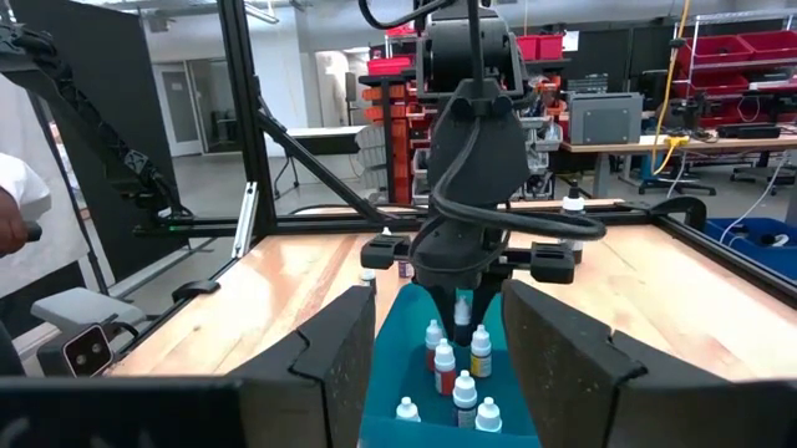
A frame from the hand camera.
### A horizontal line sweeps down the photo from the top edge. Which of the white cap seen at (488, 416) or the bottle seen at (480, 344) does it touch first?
the bottle

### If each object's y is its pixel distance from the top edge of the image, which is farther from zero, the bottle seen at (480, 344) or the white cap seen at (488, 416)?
the white cap

